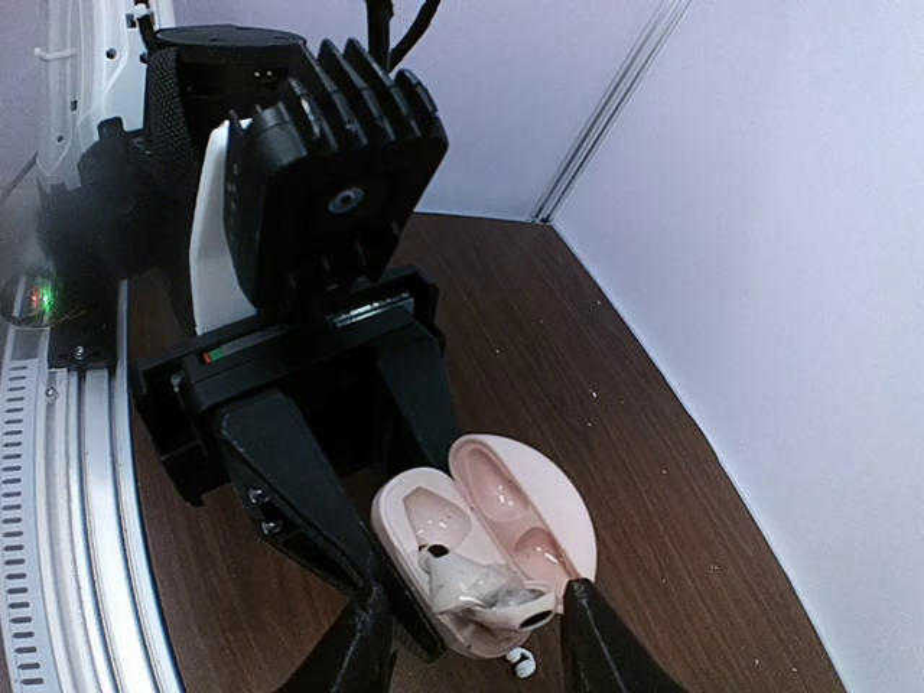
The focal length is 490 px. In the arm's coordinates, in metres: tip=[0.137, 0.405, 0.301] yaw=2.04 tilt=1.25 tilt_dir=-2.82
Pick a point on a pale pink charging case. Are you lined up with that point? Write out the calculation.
Pale pink charging case: pixel (508, 508)
Going straight down, the gripper lands at: (477, 605)
Gap right in the picture ≈ 0.004 m
Gap up in the picture ≈ 0.021 m
Picture right, in the arm's axes = (cos(yaw), sin(yaw)) = (cos(2.04), sin(2.04)) = (-0.452, 0.892)
Picture up, in the arm's axes = (-sin(yaw), cos(yaw)) = (-0.892, -0.452)
Move = gap right × picture right + gap up × picture up = 0.004 × (-0.452, 0.892) + 0.021 × (-0.892, -0.452) = (-0.021, -0.006) m
Target = tip + move = (0.137, 0.405) + (-0.021, -0.006) = (0.116, 0.399) m
Distance to move = √((-0.021)² + (-0.006)²) = 0.022 m
Lined up (within 0.02 m)? 0.022 ≥ 0.02, so no
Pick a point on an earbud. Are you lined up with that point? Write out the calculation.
Earbud: pixel (524, 660)
Going straight down, the gripper lands at: (477, 605)
Gap right in the picture ≈ 0.164 m
Gap up in the picture ≈ 0.041 m (measured in the arm's xy plane; from this camera angle, the point appears below the landing spot)
Picture right, in the arm's axes = (cos(yaw), sin(yaw)) = (cos(2.04), sin(2.04)) = (-0.452, 0.892)
Picture up, in the arm's axes = (-sin(yaw), cos(yaw)) = (-0.892, -0.452)
Move = gap right × picture right + gap up × picture up = 0.164 × (-0.452, 0.892) + 0.041 × (-0.892, -0.452) = (-0.111, 0.128) m
Target = tip + move = (0.137, 0.405) + (-0.111, 0.128) = (0.026, 0.533) m
Distance to move = √((-0.111)² + 0.128²) = 0.169 m
Lined up (within 0.02 m)? 0.169 ≥ 0.02, so no
